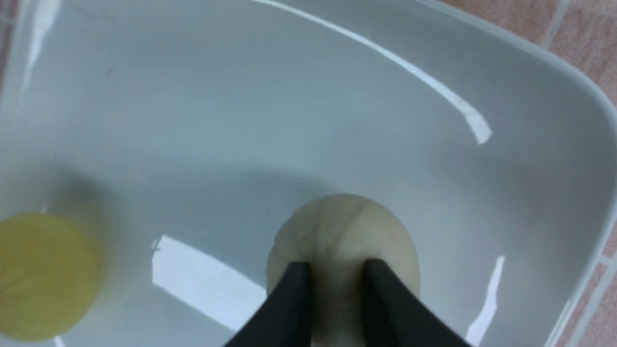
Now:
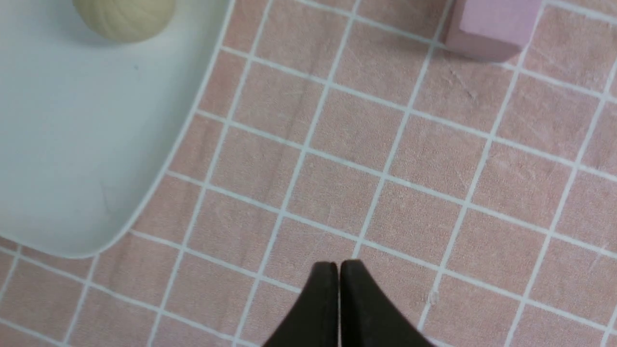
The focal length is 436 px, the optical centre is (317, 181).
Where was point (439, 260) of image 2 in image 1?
out of view
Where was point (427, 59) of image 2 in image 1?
out of view
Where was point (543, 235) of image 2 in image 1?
out of view
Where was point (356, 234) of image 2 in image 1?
out of view
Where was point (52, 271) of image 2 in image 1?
out of view
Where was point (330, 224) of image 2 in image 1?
out of view
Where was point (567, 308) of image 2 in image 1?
out of view
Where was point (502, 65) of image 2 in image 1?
out of view
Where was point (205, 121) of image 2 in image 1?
out of view
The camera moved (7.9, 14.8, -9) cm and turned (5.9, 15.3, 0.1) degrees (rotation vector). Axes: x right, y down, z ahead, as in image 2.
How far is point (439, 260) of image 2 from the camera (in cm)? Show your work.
Match in image 1: out of view, so can't triangulate
Depth by eye ≈ 24.9 cm
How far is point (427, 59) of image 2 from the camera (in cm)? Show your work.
Match in image 1: out of view, so can't triangulate
Depth by eye ≈ 24.8 cm
